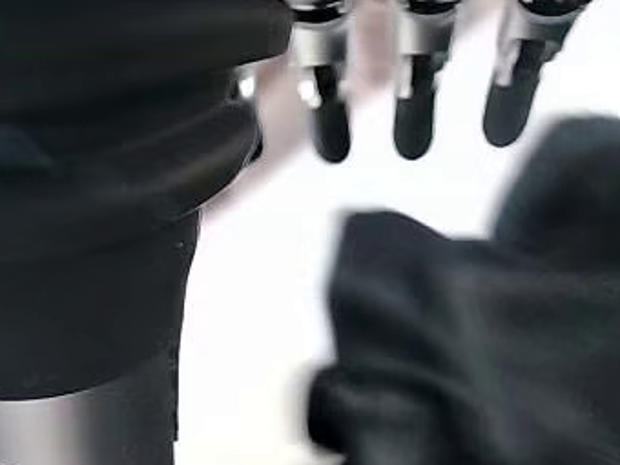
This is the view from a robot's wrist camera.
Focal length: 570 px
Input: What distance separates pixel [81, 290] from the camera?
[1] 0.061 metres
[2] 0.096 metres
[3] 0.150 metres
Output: [1] 0.061 metres
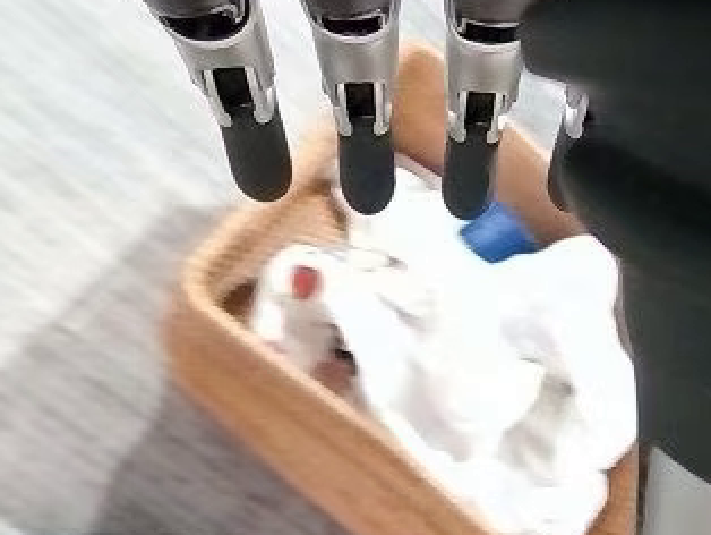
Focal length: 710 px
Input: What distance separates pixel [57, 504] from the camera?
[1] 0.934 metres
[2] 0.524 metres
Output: [2] 0.524 metres
